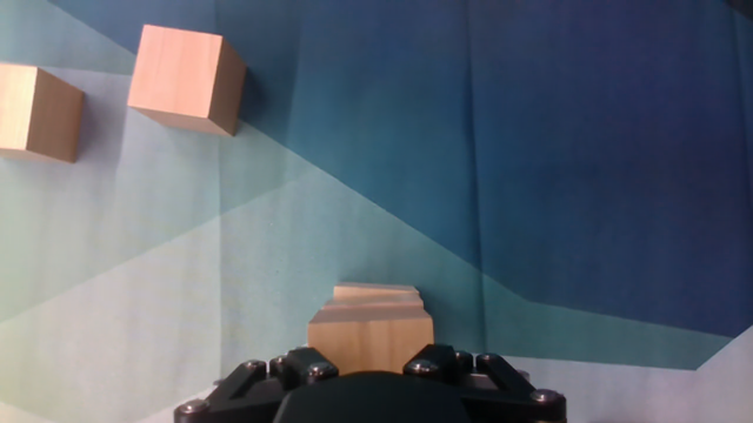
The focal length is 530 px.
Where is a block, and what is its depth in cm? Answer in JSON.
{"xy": [190, 71], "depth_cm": 37.5}
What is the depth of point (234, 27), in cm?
43.8
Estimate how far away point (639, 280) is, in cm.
42.2
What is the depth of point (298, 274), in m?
0.42
